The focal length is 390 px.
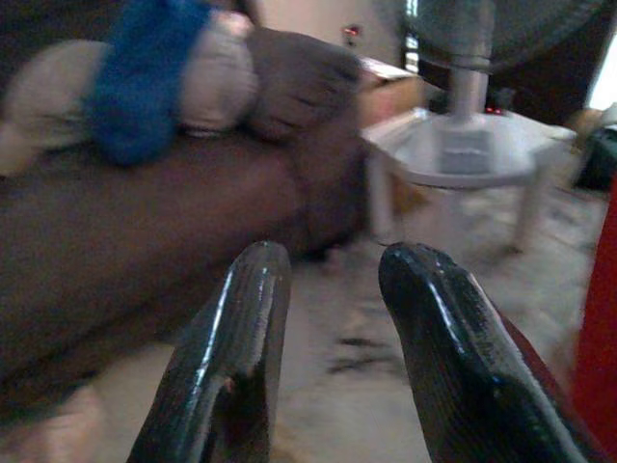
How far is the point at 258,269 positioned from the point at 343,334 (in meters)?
0.907

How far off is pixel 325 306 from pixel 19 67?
942 millimetres

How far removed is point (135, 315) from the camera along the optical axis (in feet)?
2.894

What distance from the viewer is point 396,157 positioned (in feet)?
2.869

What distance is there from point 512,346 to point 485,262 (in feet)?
3.517

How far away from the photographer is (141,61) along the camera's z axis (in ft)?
2.609

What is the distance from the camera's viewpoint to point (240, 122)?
0.896m

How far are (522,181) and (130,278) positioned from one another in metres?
0.810

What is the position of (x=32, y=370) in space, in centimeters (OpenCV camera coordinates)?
(-58.1, 29.5, 81.4)

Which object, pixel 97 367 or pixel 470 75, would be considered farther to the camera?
pixel 97 367

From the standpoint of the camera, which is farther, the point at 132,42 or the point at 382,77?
the point at 382,77

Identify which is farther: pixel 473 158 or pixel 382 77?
pixel 382 77

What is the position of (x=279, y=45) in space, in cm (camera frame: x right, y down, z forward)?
(-7.2, -42.9, 90.7)

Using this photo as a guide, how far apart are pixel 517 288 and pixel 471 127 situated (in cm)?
42.0

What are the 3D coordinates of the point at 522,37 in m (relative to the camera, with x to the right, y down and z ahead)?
(0.322, -0.292, 0.587)

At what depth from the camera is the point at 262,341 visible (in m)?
0.062

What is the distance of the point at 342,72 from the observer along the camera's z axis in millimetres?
832

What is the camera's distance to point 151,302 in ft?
2.897

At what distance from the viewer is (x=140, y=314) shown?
35.00 inches

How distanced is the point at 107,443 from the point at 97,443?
0.076ft

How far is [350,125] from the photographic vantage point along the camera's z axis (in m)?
0.914
